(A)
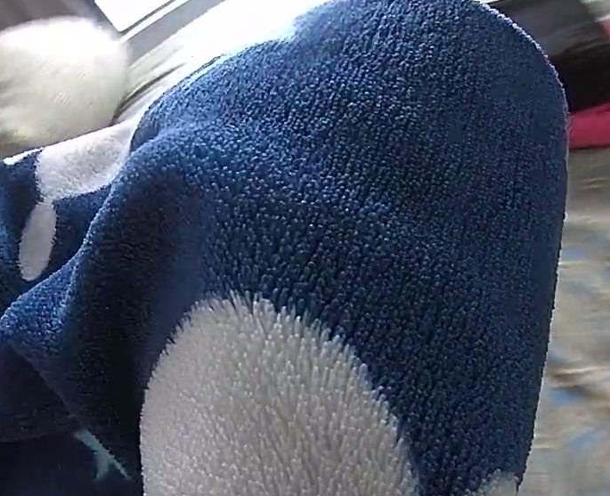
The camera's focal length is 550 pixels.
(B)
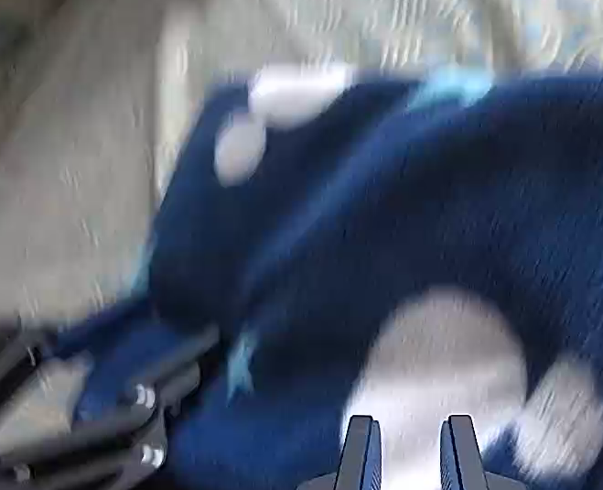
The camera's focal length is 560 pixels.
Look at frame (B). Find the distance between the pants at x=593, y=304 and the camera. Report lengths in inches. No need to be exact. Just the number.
5
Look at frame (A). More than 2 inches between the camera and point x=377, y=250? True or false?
True.
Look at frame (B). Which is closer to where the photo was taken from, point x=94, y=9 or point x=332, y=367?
point x=332, y=367
